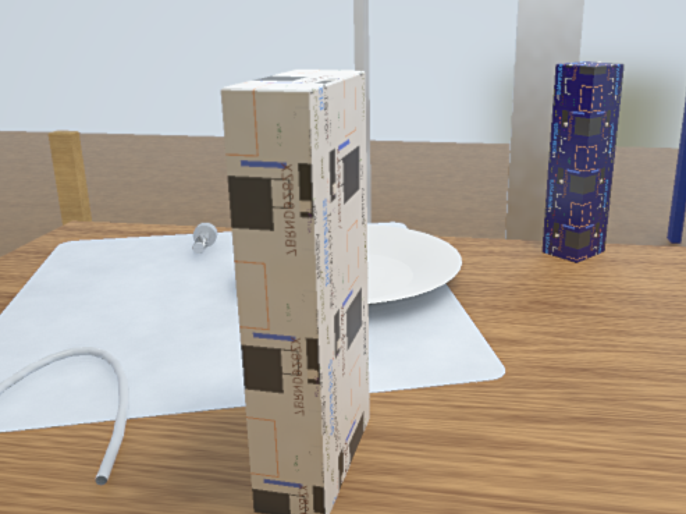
Give the depth of the box at <582, 158> relative to the camera.
=> About 0.590 metres.
What is the distance between the camera and the surface at <0, 323>?
=> About 0.537 metres.
More than 0.51 metres between the camera and the surface at <252, 273>?
=> No.
Which has the larger distance to the camera, the surface at <600, 220> or the surface at <274, 180>?
=> The surface at <600, 220>.
Depth estimate for the surface at <251, 146>, please.
=> About 0.265 metres.
What's nearer the camera in this picture, the surface at <343, 238> or the surface at <234, 96>?
=> The surface at <234, 96>.
